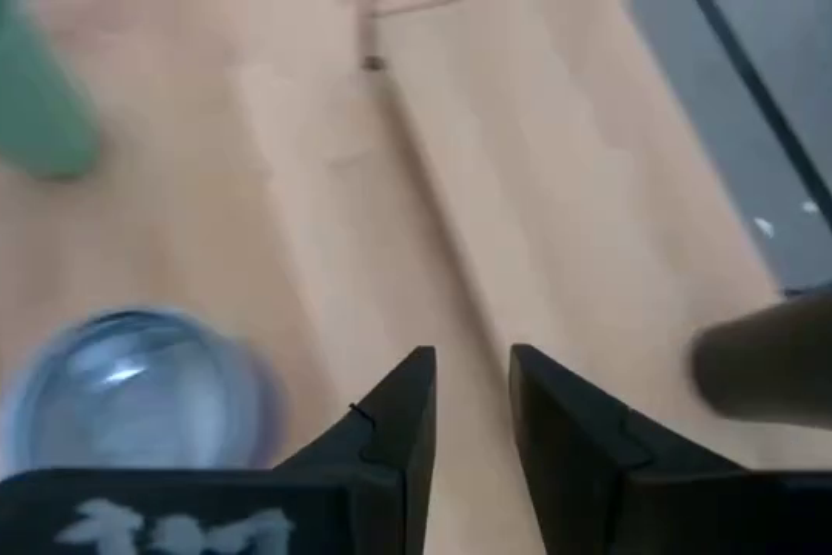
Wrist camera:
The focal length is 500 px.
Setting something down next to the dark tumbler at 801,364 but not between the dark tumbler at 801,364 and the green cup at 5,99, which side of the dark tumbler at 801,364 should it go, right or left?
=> right
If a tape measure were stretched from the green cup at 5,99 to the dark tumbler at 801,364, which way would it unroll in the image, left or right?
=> right
